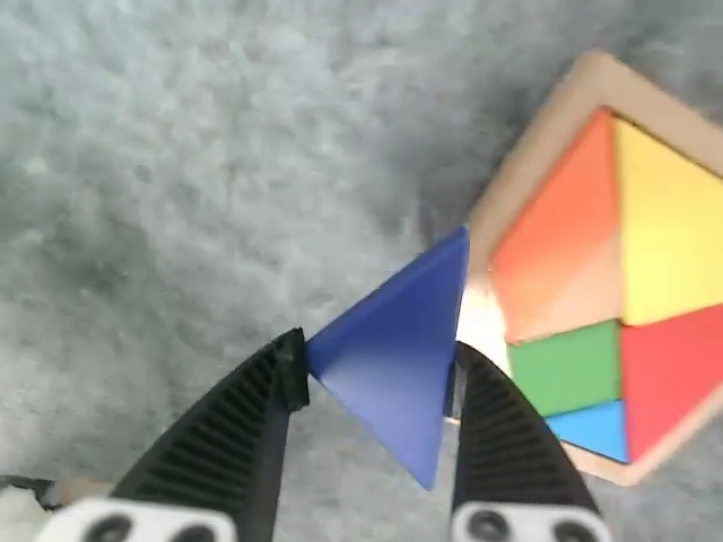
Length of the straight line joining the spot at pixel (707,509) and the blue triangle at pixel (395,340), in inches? My estimate is 7.8 inches.
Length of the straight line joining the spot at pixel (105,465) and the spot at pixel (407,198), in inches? My estimate is 6.4 inches.
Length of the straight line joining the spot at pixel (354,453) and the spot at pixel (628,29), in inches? My estimate is 6.7 inches.
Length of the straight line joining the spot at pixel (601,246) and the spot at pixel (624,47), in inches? My estimate is 2.1 inches.
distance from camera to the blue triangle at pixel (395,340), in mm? The camera is 115 millimetres from the blue triangle at pixel (395,340).
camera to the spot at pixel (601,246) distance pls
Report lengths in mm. 150 millimetres from the camera.
